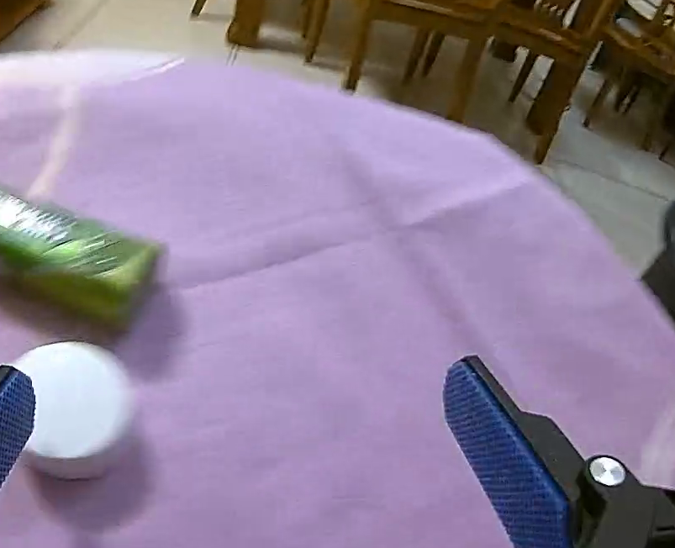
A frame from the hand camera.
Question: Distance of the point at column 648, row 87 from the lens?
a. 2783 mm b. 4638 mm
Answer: a

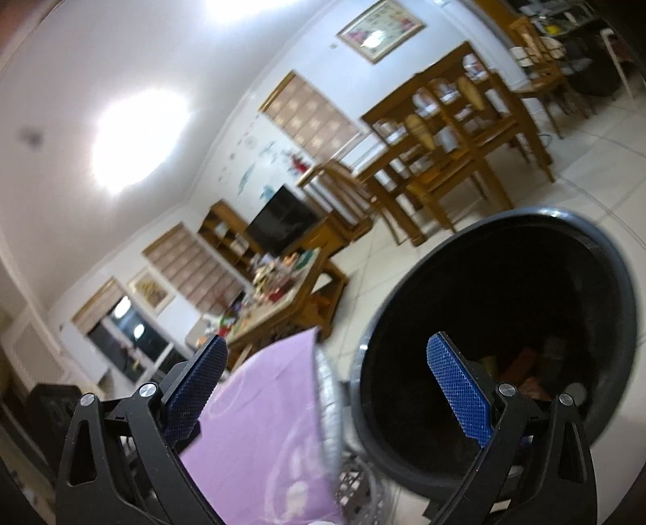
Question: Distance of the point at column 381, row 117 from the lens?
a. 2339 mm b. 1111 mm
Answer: b

